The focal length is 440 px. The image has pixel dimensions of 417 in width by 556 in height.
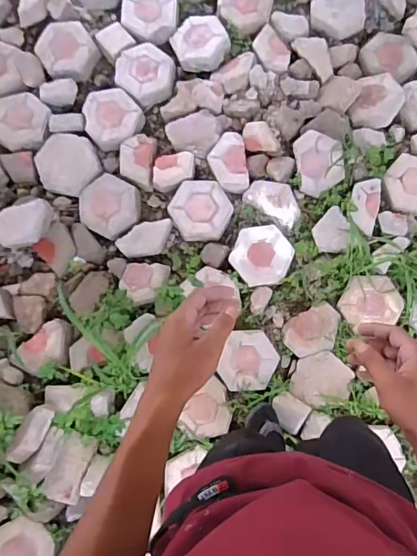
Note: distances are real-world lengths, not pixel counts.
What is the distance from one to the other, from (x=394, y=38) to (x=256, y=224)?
882mm

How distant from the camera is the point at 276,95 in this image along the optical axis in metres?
1.70

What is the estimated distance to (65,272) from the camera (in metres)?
1.65

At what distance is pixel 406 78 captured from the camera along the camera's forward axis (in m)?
1.65

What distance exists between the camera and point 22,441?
1395mm

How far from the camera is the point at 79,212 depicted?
5.577 ft

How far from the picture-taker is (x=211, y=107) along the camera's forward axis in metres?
1.69

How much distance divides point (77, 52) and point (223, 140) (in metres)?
0.65

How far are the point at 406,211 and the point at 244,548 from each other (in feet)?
4.69

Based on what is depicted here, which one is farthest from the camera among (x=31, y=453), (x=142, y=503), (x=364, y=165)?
(x=364, y=165)

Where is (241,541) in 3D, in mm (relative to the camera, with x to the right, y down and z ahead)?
(24, 192, 299)

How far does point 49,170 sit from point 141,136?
0.34 meters

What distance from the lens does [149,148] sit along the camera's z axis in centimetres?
171.5

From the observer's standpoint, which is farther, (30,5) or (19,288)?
(30,5)

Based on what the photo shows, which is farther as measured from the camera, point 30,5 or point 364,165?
point 30,5

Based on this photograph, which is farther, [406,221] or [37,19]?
[37,19]

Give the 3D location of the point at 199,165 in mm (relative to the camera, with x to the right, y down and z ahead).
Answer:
(-17, -388, 1674)

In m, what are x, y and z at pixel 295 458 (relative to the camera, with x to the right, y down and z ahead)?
(0.104, 0.216, 0.495)

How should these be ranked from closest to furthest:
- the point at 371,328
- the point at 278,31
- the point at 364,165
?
the point at 371,328 → the point at 364,165 → the point at 278,31

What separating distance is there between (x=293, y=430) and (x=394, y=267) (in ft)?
2.12

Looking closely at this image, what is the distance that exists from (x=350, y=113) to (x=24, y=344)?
4.539ft

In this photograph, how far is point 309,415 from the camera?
138.7 centimetres

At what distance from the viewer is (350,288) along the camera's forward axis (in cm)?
143.5
